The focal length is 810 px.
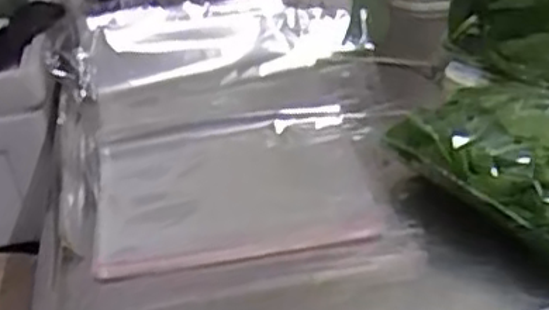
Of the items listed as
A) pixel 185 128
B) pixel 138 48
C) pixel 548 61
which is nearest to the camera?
pixel 548 61

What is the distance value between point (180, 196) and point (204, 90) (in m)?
0.144

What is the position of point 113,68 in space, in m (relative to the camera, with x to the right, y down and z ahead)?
(-0.179, -0.097, 0.916)

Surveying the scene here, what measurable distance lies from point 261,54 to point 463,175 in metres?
0.370

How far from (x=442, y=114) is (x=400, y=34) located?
1.418ft

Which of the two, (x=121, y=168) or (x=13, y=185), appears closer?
(x=121, y=168)

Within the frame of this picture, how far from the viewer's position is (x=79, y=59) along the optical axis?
93.6 cm

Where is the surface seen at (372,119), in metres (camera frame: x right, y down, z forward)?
(0.096, -0.035, 0.794)

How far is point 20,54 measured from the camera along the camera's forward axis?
0.991 meters

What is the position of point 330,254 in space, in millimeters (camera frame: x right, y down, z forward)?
(47, 84, 692)

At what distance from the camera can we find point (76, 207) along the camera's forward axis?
81.4cm

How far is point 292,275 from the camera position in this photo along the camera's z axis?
0.695m

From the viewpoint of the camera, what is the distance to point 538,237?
2.059 ft

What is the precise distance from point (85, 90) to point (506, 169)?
0.497 metres

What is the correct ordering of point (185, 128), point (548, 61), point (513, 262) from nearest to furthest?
point (513, 262) → point (548, 61) → point (185, 128)

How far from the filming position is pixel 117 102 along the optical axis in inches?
37.28

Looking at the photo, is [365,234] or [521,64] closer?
[365,234]

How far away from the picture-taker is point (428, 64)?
3.084ft

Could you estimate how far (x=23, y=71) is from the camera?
3.198ft

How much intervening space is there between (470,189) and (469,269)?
0.068 meters

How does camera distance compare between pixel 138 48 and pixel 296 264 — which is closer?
pixel 296 264

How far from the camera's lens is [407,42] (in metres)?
1.148

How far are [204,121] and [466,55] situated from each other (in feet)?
0.942
